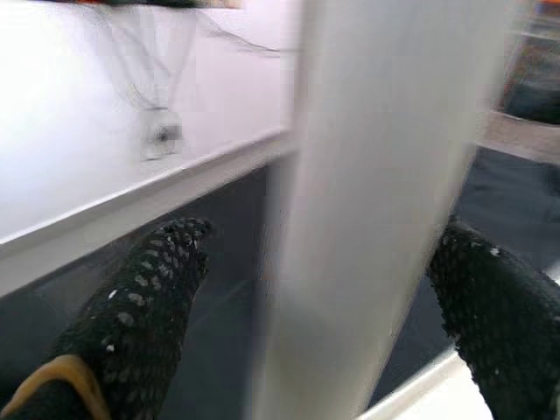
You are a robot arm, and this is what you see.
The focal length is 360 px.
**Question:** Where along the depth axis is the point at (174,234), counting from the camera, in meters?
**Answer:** 0.086 meters

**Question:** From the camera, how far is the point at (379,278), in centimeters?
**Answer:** 6.8 centimeters

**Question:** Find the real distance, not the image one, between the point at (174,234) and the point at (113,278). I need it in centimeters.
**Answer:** 2.0 centimeters

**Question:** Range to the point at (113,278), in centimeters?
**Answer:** 6.9 centimeters

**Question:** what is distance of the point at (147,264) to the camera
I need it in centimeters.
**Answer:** 7.2 centimeters

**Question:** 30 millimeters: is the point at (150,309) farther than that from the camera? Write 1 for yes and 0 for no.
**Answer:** 1

